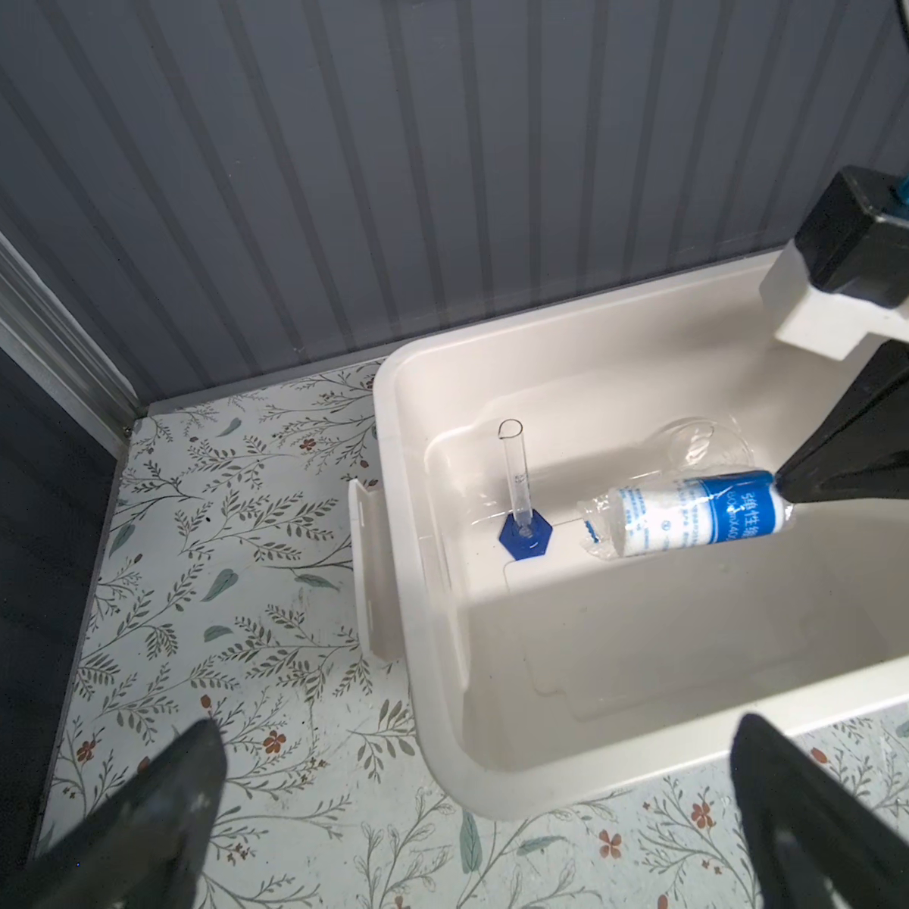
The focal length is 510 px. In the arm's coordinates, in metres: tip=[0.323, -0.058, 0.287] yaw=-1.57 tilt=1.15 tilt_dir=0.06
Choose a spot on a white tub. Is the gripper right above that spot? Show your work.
White tub: pixel (588, 673)
Where the gripper would land: (509, 818)
Gap right in the image: about 0.049 m
Gap up in the image: about 0.093 m
Image right, in the arm's axes = (cos(yaw), sin(yaw)) = (cos(-1.57), sin(-1.57)) = (0.001, -1.000)
Image up, in the arm's axes = (-sin(yaw), cos(yaw)) = (1.000, 0.001)
Move = gap right * image right + gap up * image up = 0.049 * (0.001, -1.000) + 0.093 * (1.000, 0.001) = (0.093, -0.049) m
Target = tip + move = (0.323, -0.058) + (0.093, -0.049) = (0.416, -0.107) m
Distance to move = sqrt(0.093^2 + (-0.049)^2) = 0.105 m
Lined up (within 0.02 m)? 0.105 >= 0.02, so no
